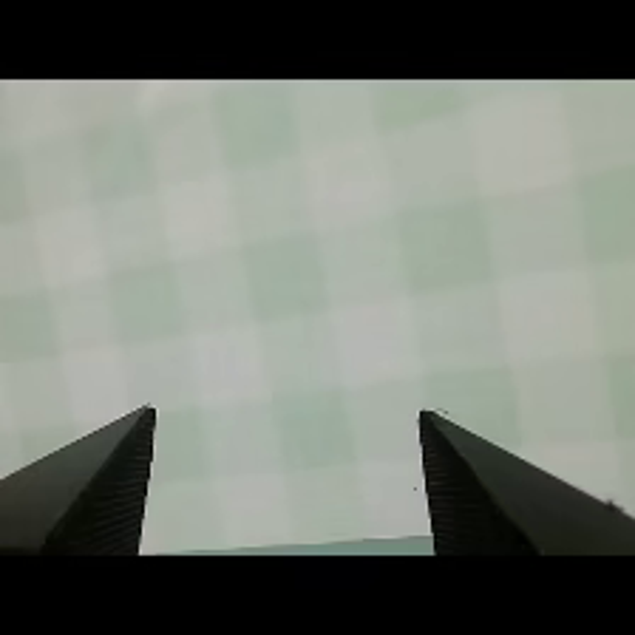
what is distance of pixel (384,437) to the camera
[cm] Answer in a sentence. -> Pixel (384,437) sits 33.2 cm from the camera.
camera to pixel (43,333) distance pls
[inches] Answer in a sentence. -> Pixel (43,333) has a depth from the camera of 15.3 in.
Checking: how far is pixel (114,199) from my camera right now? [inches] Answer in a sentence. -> Along the camera's viewing axis, pixel (114,199) is 14.4 in out.
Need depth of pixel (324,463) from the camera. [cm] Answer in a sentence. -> The camera sees pixel (324,463) at a depth of 34.3 cm.
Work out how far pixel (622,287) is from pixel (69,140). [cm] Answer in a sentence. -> From pixel (622,287) to pixel (69,140) it is 28.8 cm.
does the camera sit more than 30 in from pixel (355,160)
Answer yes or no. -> no
